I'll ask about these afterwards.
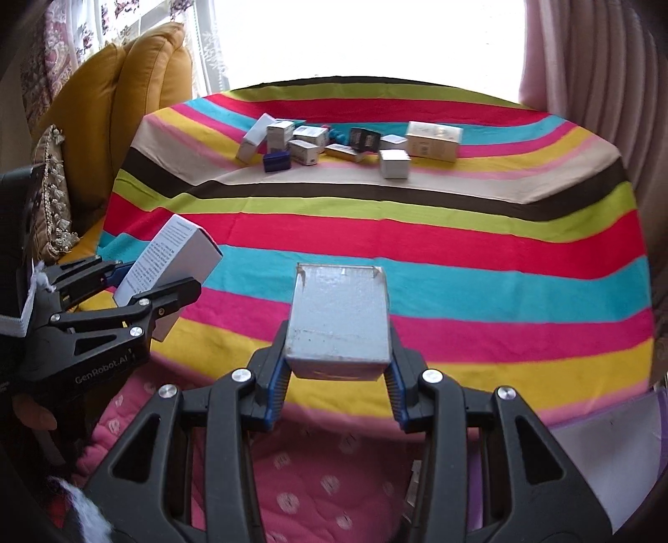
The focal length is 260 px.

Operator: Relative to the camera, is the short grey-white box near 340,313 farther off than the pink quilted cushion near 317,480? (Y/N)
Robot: N.
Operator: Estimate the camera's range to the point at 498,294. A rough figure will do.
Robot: About 22 cm.
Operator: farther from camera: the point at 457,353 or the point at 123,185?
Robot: The point at 123,185.
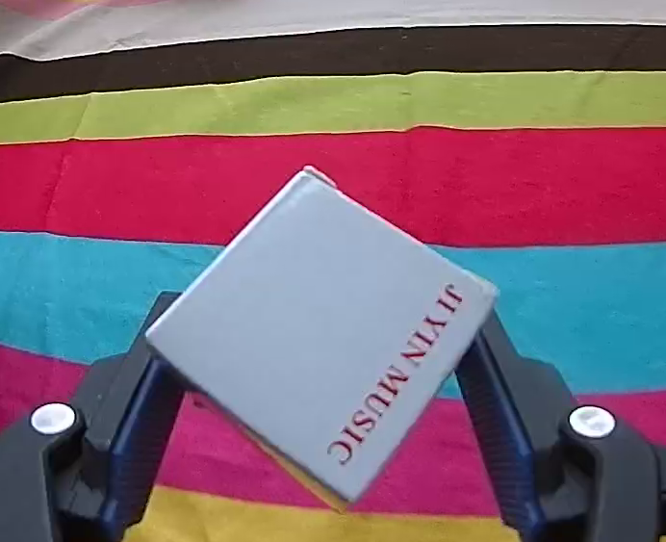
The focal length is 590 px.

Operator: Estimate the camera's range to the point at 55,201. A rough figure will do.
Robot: About 31 cm.
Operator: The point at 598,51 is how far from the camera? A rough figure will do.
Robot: About 29 cm.
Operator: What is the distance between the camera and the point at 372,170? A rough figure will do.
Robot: About 28 cm.
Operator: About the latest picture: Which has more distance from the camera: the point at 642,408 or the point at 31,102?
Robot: The point at 31,102.
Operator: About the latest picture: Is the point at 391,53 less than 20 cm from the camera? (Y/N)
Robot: N.
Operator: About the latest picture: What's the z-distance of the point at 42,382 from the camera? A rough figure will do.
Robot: About 24 cm.
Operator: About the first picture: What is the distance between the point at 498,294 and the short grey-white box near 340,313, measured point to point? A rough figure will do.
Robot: About 20 cm.
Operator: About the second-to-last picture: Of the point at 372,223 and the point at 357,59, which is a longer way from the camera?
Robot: The point at 357,59.
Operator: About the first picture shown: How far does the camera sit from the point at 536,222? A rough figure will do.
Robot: About 29 cm.
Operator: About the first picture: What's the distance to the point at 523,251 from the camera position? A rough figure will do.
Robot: About 25 cm.
